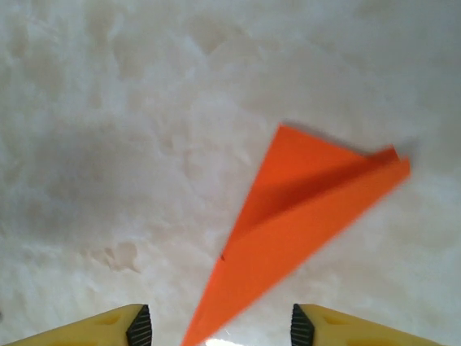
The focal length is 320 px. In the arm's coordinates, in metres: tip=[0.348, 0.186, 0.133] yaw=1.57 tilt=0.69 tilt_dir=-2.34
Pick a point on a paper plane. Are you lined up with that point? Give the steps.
Paper plane: pixel (305, 216)
Going straight down, the gripper lands at: (320, 255)
Offset right in the picture ≈ -0.009 m
Offset up in the picture ≈ 0.025 m
Picture right, in the arm's axes = (cos(yaw), sin(yaw)) = (cos(1.57), sin(1.57)) = (0.001, 1.000)
Picture up, in the arm's axes = (-sin(yaw), cos(yaw)) = (-1.000, 0.001)
Move = offset right × picture right + offset up × picture up = -0.009 × (0.001, 1.000) + 0.025 × (-1.000, 0.001) = (-0.025, -0.009) m
Goal = tip + move = (0.348, 0.186) + (-0.025, -0.009) = (0.323, 0.177) m
Distance to move = √((-0.025)² + (-0.009)²) = 0.027 m
Lined up (within 0.02 m)? 0.027 ≥ 0.02, so no
